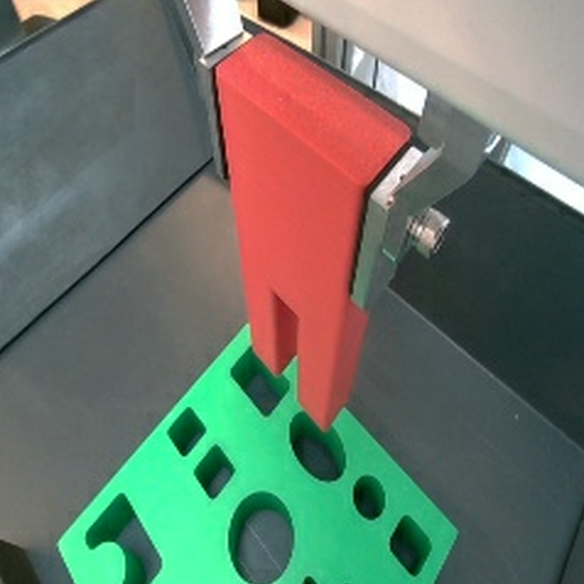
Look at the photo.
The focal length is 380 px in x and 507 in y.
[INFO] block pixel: (303,239)
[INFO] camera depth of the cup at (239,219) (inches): not found
